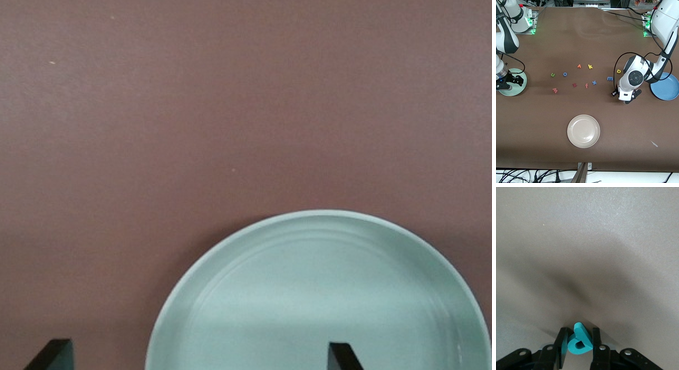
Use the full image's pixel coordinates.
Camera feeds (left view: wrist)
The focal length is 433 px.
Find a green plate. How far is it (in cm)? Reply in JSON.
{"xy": [341, 294], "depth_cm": 26.1}
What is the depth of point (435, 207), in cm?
26.1
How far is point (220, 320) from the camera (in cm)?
26.1
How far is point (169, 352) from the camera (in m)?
0.252
